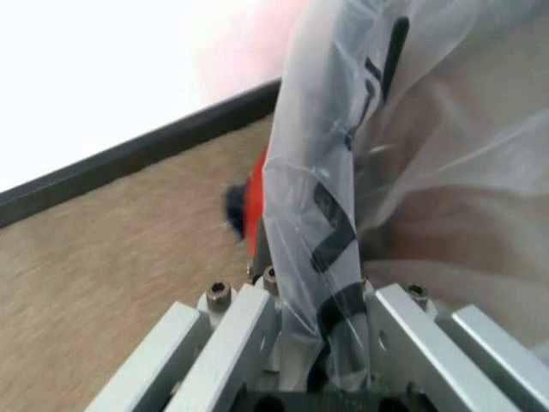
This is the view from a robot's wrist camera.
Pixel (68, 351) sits 341 mm from the camera.
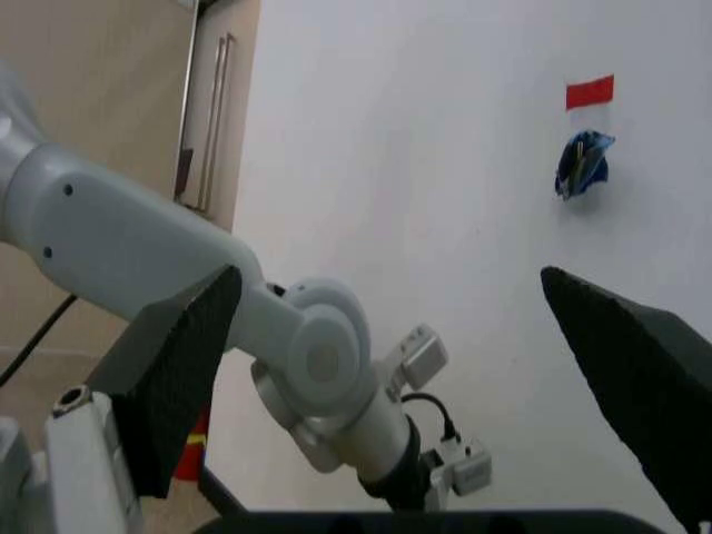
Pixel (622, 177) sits 416 mm from the camera.
